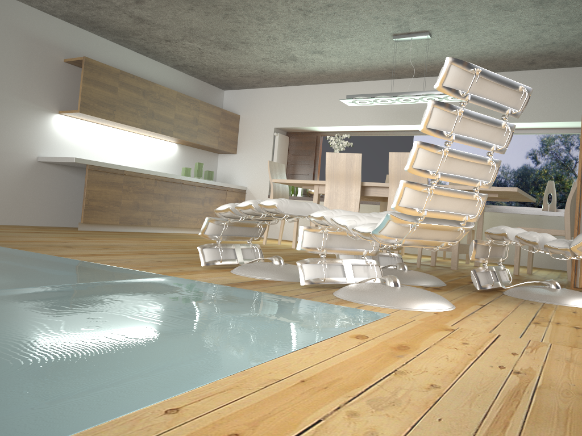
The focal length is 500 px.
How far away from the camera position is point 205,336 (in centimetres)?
132

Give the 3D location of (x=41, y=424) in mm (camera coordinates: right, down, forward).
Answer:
(-360, 321, 727)

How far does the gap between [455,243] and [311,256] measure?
245 centimetres

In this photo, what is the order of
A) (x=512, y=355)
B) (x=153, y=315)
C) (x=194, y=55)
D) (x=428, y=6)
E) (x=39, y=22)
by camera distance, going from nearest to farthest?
(x=512, y=355), (x=153, y=315), (x=428, y=6), (x=39, y=22), (x=194, y=55)

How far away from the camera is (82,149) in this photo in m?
6.30

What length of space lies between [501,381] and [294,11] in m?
4.66

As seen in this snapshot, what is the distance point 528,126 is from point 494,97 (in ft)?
16.6

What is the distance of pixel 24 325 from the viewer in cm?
128

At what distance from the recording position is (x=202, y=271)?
9.16ft

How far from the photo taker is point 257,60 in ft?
22.5

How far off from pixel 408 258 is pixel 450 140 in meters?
3.90

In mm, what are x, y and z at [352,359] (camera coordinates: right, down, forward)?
(150, 382, 1229)

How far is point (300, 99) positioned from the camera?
793 centimetres

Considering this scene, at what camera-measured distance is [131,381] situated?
3.08ft

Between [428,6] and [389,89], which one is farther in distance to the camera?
[389,89]

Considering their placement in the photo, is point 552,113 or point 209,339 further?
point 552,113

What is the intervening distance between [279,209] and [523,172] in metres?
5.13

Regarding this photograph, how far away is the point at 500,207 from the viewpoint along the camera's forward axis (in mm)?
6745

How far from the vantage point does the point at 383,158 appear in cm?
764

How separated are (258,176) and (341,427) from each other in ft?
24.5

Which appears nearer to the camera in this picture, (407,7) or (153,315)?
(153,315)

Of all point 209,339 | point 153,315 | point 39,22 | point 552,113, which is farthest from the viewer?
point 552,113

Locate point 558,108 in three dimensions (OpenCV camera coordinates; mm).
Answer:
(3259, -1154, 6127)
